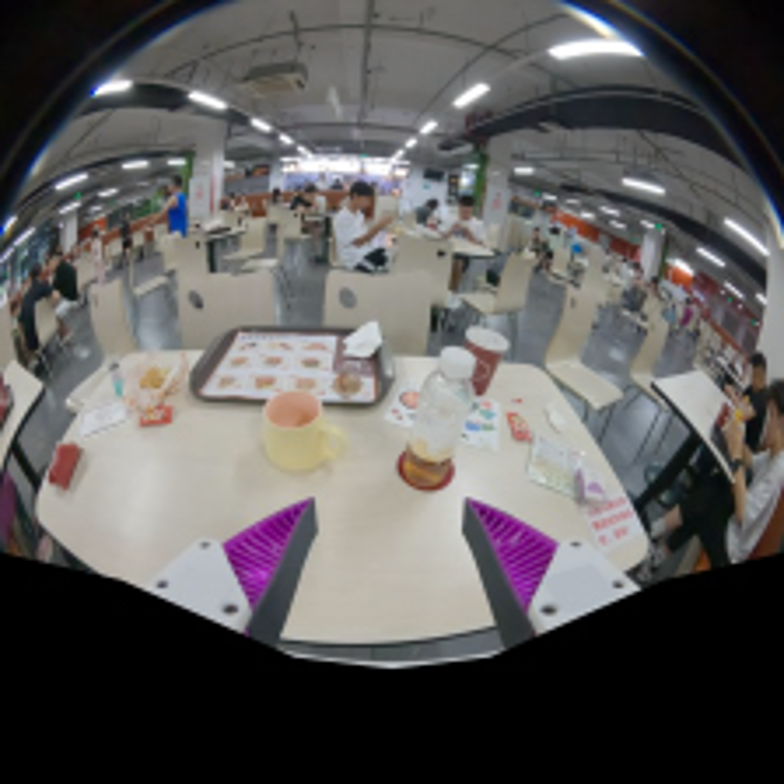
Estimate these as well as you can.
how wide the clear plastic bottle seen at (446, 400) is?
5.5 centimetres.

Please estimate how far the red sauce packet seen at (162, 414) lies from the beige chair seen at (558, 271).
554.4 centimetres.

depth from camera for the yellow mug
38.1 centimetres.

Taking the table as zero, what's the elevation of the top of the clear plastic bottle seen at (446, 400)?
20.7 centimetres.

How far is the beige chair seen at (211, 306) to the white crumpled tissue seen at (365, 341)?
54.5 centimetres.

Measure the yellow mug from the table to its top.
8.8 centimetres.

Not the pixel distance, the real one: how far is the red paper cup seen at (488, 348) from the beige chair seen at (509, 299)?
163.9 centimetres.

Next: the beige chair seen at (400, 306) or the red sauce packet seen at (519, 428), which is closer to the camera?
The red sauce packet.

